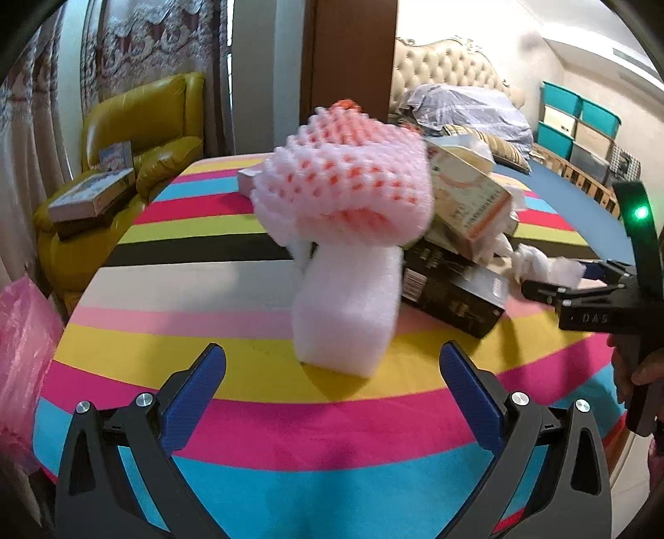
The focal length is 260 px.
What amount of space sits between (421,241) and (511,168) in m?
1.47

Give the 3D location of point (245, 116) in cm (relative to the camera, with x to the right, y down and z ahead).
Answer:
(-52.3, -92.0, 122.3)

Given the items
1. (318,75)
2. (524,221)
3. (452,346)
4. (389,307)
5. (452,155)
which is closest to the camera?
(452,346)

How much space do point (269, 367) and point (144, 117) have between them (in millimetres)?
1516

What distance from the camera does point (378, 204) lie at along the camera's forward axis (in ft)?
0.35

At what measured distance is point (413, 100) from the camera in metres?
1.39

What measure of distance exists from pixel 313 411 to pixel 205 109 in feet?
5.74

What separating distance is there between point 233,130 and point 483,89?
194.7 centimetres

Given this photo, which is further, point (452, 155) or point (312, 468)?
point (452, 155)

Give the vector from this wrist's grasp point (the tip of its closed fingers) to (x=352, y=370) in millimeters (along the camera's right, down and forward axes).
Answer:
(11, 22, 13)

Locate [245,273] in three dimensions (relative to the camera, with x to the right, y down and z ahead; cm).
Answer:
(-7.9, 0.0, 21.5)

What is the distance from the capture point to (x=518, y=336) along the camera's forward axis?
0.574 ft

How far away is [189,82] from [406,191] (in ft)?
5.25

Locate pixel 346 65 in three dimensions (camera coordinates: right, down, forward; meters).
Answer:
(0.034, -0.585, 0.543)

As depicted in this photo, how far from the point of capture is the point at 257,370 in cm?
15.2

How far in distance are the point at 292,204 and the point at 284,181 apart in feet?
0.04

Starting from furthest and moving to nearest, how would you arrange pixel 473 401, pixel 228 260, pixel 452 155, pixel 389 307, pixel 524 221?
pixel 524 221
pixel 228 260
pixel 452 155
pixel 389 307
pixel 473 401

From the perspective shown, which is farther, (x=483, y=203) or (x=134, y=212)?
(x=134, y=212)

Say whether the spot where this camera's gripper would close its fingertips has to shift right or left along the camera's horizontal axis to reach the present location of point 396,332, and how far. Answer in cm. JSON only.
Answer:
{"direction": "right", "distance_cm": 4.5}

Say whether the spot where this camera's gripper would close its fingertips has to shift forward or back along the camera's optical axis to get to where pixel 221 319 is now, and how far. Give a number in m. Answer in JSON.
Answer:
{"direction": "forward", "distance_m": 0.047}

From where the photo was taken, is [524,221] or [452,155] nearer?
[452,155]

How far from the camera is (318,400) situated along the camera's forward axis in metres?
0.14

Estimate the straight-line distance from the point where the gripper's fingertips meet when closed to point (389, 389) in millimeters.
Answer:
54

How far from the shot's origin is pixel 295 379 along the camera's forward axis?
15.0 cm

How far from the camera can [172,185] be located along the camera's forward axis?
36.7 centimetres

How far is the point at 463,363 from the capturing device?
0.09m

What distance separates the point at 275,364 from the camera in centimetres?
15.6
